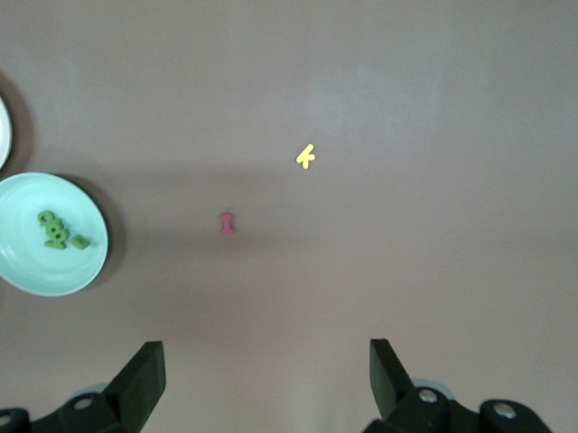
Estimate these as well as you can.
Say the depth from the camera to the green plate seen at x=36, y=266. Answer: 57.1 centimetres
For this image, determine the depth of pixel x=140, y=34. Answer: 50.2 centimetres
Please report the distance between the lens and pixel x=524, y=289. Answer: 58.9 centimetres
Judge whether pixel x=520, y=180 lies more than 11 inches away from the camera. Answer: yes
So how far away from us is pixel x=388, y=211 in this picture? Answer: 55.9 centimetres
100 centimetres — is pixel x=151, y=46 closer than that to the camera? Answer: yes
